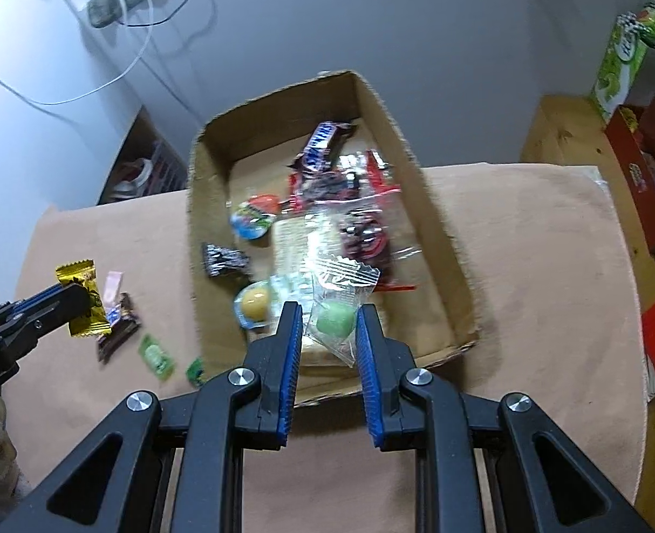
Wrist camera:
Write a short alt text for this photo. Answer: Black gripper jaws with blue pads reach toward a cardboard box of wrapped sweets on a cloth-covered table.
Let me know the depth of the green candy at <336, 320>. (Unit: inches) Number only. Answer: 4.9
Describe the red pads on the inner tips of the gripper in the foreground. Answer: The pads on the inner tips of the gripper are blue, not red.
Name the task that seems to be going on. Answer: Sorting or picking up wrapped candies
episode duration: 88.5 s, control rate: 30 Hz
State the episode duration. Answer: The episode duration is 88.5 s.
